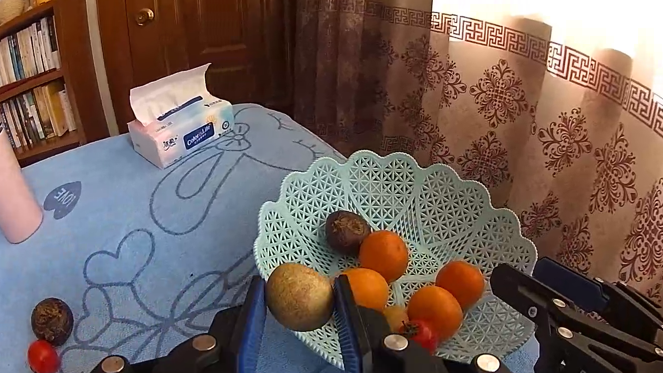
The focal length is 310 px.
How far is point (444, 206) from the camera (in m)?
0.265
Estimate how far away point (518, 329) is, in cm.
14.5
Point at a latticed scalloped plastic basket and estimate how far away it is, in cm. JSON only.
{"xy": [445, 217], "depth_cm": 26.2}
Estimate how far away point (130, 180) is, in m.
0.334
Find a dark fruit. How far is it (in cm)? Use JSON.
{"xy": [345, 228], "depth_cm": 23.9}
